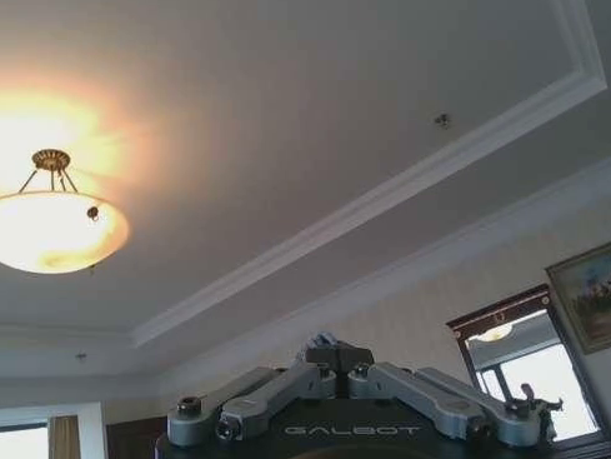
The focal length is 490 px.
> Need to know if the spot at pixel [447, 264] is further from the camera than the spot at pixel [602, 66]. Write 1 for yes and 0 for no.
1
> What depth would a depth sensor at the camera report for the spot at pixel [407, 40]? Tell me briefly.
Close to 2.00 m.
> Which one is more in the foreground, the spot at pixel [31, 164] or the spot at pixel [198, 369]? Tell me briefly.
Going with the spot at pixel [31, 164].
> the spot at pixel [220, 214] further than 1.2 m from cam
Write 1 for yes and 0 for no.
1
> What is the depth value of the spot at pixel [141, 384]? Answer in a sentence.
The depth is 5.17 m.
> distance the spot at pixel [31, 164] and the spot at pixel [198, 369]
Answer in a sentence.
It's about 3.43 m.
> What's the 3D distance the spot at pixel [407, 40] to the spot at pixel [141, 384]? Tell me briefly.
Roughly 4.54 m in a straight line.
